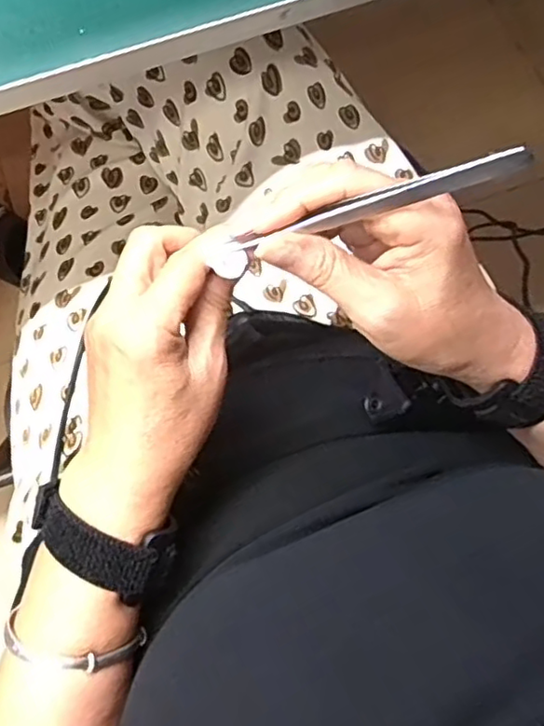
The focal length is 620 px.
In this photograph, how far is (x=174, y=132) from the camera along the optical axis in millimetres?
443

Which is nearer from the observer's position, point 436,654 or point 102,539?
point 436,654

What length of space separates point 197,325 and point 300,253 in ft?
0.212

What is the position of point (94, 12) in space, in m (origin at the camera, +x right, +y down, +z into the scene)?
(-0.089, -0.177, 0.283)

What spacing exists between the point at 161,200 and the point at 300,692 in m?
0.370

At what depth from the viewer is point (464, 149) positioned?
125.7 cm

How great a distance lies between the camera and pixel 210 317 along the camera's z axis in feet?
0.984

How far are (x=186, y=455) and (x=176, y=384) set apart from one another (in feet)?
0.118

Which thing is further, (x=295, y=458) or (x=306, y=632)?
(x=295, y=458)

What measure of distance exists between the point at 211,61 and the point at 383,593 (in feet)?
1.102

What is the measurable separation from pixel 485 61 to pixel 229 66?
2.981 feet

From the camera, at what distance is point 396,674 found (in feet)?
0.829

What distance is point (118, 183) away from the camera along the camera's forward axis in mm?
494

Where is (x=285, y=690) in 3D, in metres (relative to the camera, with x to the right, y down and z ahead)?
(0.003, 0.118, 0.254)

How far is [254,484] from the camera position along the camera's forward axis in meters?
0.361

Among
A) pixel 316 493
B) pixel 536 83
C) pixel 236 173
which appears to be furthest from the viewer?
pixel 536 83

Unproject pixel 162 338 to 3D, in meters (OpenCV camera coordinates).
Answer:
(-0.049, -0.011, 0.271)

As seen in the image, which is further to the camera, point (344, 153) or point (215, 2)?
point (344, 153)

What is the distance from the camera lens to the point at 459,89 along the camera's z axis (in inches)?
47.06

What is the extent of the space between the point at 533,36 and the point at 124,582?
1.130 metres

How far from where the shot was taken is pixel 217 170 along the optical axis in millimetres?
442

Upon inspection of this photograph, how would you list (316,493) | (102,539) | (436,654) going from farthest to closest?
(316,493)
(102,539)
(436,654)

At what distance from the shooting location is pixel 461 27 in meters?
1.120
